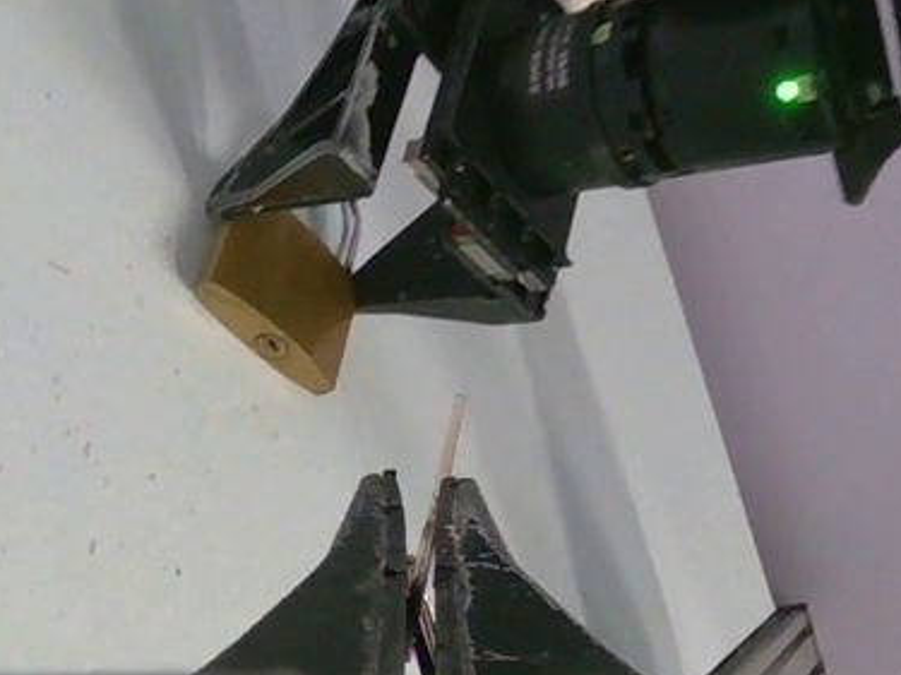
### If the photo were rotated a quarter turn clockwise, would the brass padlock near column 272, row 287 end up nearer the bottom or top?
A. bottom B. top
B

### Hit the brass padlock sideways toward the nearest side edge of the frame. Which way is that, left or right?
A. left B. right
A

